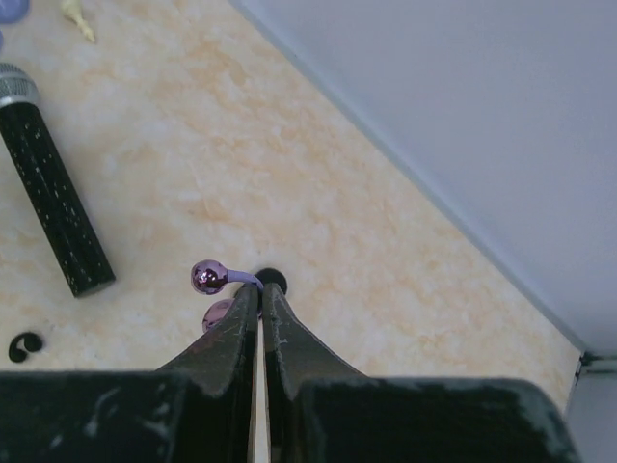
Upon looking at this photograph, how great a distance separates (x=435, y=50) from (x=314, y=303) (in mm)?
329

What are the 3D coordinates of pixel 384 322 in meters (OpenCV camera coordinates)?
(0.091, 0.111, 0.514)

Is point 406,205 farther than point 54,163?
Yes

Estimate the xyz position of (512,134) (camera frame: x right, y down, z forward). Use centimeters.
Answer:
(24.6, -11.8, 52.6)

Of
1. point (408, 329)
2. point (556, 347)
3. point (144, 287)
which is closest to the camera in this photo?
point (144, 287)

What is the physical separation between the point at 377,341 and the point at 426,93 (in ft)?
1.047

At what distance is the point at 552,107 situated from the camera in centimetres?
48.2

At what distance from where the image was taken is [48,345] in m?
0.345

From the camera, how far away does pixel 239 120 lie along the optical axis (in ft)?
1.670

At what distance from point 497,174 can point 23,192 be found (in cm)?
55.9

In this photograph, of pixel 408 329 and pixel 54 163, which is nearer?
pixel 54 163

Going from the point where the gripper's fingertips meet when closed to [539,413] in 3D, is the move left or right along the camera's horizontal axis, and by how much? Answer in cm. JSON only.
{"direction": "right", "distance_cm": 3.5}

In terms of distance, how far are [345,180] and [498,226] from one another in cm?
24.8

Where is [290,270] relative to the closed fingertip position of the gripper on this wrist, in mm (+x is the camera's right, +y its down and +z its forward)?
(-4, 23, 329)

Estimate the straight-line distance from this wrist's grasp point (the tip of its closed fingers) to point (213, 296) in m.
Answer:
0.294

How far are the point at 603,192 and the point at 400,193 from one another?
0.232 m

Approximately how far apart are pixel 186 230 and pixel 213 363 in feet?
1.233

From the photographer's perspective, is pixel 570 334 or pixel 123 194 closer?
pixel 123 194

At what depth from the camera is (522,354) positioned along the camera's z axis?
23.78 inches

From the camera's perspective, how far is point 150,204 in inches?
16.74

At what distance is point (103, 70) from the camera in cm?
44.7

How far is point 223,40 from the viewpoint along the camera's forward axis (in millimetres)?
535

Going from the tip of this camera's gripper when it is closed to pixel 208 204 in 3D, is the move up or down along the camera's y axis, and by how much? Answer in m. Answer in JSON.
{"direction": "up", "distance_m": 0.051}

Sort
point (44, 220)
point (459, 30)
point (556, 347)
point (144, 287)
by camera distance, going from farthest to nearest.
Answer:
point (556, 347) > point (459, 30) > point (144, 287) > point (44, 220)

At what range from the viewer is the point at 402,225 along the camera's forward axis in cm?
57.6

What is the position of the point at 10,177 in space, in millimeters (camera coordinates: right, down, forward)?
(-283, -52, 371)

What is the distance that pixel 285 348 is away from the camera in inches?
3.40
